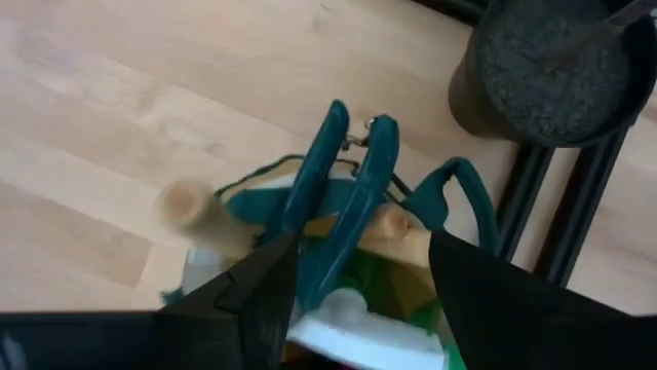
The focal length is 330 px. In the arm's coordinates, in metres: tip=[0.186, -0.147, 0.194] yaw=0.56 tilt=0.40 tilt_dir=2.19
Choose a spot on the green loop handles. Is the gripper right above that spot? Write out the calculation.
Green loop handles: pixel (361, 206)
Spot straight below the gripper: (355, 230)
Gap right in the picture ≈ 0.003 m
Gap up in the picture ≈ 0.012 m
Picture right, in the arm's axes = (cos(yaw), sin(yaw)) = (cos(0.56), sin(0.56)) = (0.847, 0.531)
Picture up, in the arm's axes = (-sin(yaw), cos(yaw)) = (-0.531, 0.847)
Move = gap right * picture right + gap up * picture up = 0.003 * (0.847, 0.531) + 0.012 * (-0.531, 0.847) = (-0.004, 0.012) m
Target = tip + move = (0.186, -0.147) + (-0.004, 0.012) = (0.182, -0.135) m
Distance to move = sqrt((-0.004)^2 + 0.012^2) = 0.013 m
Lined up (within 0.02 m)? 0.013 < 0.02, so yes
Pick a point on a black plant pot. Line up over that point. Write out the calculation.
Black plant pot: pixel (550, 71)
Spot straight below the gripper: (355, 230)
Gap right in the picture ≈ 0.135 m
Gap up in the picture ≈ 0.100 m
Picture right, in the arm's axes = (cos(yaw), sin(yaw)) = (cos(0.56), sin(0.56)) = (0.847, 0.531)
Picture up, in the arm's axes = (-sin(yaw), cos(yaw)) = (-0.531, 0.847)
Move = gap right * picture right + gap up * picture up = 0.135 * (0.847, 0.531) + 0.100 * (-0.531, 0.847) = (0.061, 0.156) m
Target = tip + move = (0.186, -0.147) + (0.061, 0.156) = (0.247, 0.009) m
Distance to move = sqrt(0.061^2 + 0.156^2) = 0.168 m
Lined up already (within 0.02 m)? 0.168 >= 0.02, so no
